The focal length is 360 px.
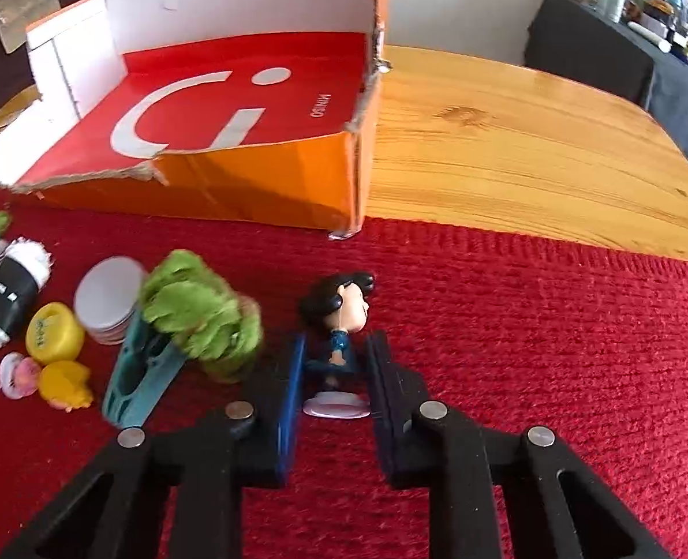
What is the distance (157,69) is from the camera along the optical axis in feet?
0.914

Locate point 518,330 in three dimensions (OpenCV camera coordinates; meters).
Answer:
(0.070, 0.022, 0.131)

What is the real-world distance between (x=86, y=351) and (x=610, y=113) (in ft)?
1.521

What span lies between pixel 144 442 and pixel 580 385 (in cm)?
14.8

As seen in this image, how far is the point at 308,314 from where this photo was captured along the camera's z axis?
126mm

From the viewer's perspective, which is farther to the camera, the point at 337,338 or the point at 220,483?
the point at 337,338

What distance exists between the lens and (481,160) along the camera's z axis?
20.1 centimetres

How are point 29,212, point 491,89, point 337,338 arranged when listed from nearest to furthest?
point 337,338, point 29,212, point 491,89

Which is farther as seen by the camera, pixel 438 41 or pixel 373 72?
pixel 438 41

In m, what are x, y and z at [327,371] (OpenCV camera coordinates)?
(-0.005, 0.029, 0.108)

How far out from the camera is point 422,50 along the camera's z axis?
31.2 centimetres

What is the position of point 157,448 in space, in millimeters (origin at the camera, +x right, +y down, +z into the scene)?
(-43, 41, 69)

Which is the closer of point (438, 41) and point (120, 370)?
point (120, 370)

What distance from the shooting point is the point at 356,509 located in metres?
0.096

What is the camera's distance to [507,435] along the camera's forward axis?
0.245 feet

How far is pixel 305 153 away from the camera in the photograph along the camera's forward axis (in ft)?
0.385

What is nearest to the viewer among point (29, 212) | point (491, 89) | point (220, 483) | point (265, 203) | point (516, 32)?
point (220, 483)

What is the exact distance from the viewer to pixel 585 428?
0.347ft

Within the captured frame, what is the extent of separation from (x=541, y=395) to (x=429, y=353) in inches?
1.91

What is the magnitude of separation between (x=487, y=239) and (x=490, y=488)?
124 mm

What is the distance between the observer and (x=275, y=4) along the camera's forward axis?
0.231m

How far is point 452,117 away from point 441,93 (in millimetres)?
40

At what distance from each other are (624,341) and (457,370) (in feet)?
0.285
